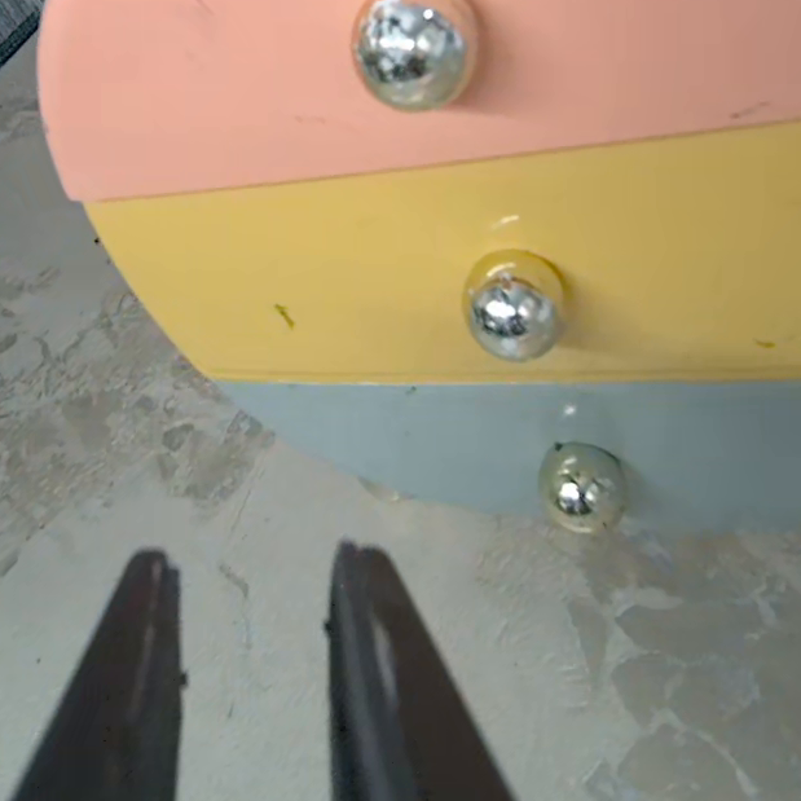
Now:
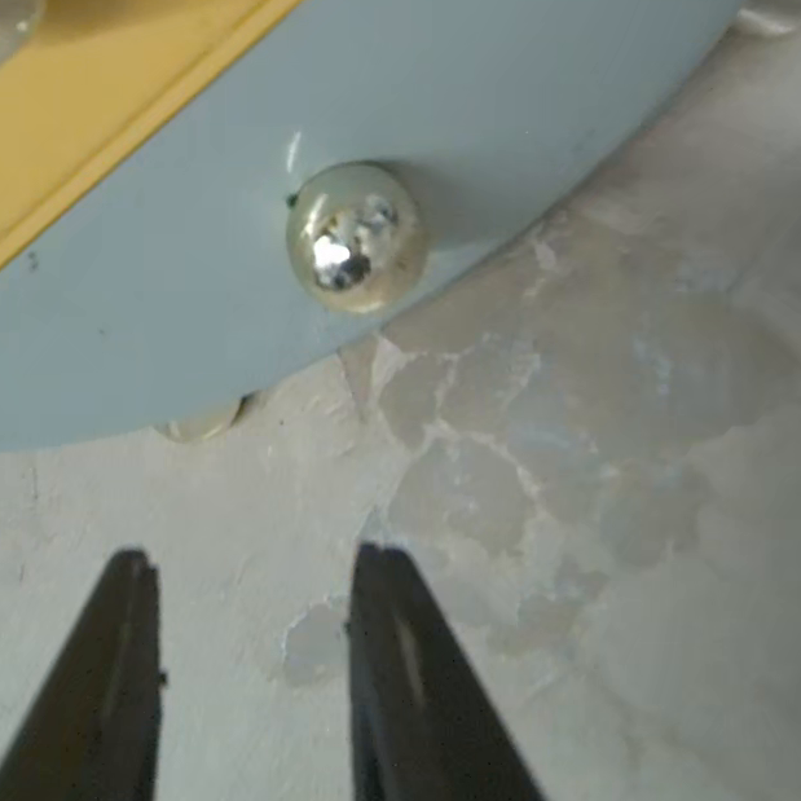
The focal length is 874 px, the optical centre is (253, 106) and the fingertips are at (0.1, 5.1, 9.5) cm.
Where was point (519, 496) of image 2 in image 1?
[737, 791]
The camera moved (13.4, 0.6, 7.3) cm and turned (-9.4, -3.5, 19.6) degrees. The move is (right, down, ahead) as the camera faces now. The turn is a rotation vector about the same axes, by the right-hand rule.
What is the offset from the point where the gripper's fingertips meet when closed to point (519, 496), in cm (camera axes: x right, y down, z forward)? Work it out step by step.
Same point in image 1: (737, 791)
Lens distortion: small
Without the rotation = (737, 791) rotated by (9.4, 3.5, -19.6) degrees = (931, 417)
Disparity in x = 931 - 519 = 412 px
Pixels from centre = 931 - 253 = 678 px
Depth = (focal length * move right - pixels from centre * move ahead) / disparity = (874 * 13.4 - 678 * 7.3) / 412 = (11711.6 - 4949.4) / 412 = 6762.2 / 412 = 16.4 cm
Right of the camera ≈ 5.0 cm
Down from the camera ≈ 6.8 cm
Offset = (right, down, depth) - fingertips = (5.0, 6.8, 16.4) - (0.1, 5.1, 9.5) = (4.9, 1.7, 6.9) cm
Between the fingers? no
